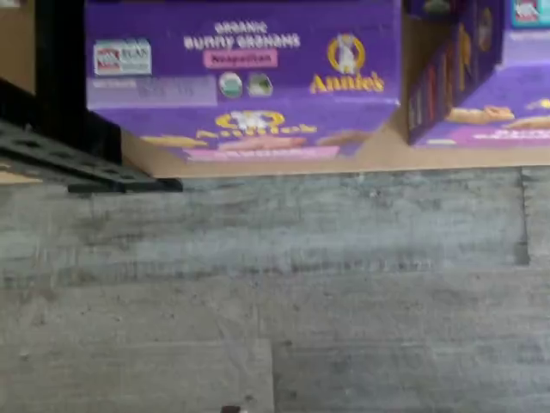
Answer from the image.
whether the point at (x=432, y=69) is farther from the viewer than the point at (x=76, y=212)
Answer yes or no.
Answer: no
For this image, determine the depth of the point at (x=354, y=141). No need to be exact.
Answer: roughly 32 cm
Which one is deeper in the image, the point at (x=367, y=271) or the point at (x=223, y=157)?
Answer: the point at (x=367, y=271)
